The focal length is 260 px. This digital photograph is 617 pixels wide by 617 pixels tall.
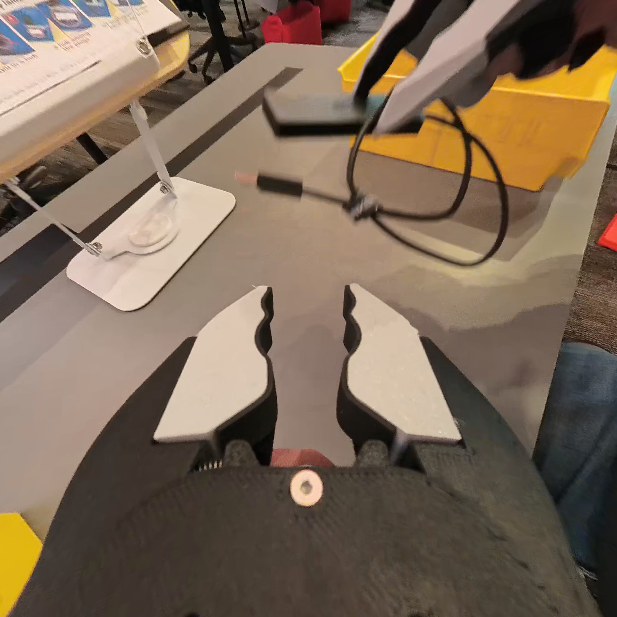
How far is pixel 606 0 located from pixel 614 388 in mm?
284

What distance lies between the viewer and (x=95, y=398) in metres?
0.273

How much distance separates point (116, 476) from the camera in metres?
0.054

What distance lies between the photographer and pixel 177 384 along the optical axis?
7.4 cm

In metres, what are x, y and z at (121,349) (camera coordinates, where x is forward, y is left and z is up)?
(0.297, 0.214, -0.047)

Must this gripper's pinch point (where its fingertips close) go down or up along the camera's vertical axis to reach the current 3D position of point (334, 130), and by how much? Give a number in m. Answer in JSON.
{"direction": "up", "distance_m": 0.099}

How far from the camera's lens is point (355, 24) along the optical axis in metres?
2.499

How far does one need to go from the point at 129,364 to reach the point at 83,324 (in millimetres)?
99

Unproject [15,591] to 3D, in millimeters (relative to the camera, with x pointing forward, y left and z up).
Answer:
(170, 192, -186)

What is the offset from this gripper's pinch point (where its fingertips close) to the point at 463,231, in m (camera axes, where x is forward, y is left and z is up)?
(0.165, -0.185, 0.081)

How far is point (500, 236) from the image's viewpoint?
0.289 meters

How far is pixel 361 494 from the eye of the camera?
0.048m

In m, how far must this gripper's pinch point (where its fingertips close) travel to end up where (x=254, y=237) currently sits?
0.239

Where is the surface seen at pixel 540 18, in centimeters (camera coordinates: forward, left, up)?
(11.5, -10.3, 12.9)

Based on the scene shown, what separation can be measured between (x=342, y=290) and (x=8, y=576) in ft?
1.106

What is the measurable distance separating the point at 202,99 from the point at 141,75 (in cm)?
41.7

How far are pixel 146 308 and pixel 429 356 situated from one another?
0.338 meters

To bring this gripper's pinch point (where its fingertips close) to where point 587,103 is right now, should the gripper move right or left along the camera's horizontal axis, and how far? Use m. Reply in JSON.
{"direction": "right", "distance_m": 0.251}

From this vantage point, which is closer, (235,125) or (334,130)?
(334,130)

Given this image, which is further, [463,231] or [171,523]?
[463,231]

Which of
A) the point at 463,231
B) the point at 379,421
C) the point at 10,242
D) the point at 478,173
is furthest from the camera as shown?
the point at 10,242

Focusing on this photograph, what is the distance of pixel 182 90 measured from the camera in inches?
91.70

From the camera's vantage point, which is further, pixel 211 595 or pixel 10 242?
pixel 10 242

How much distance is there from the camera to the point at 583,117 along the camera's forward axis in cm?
24.2

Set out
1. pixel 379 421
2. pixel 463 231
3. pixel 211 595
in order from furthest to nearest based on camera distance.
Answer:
pixel 463 231 > pixel 379 421 > pixel 211 595

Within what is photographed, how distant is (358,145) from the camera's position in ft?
0.513
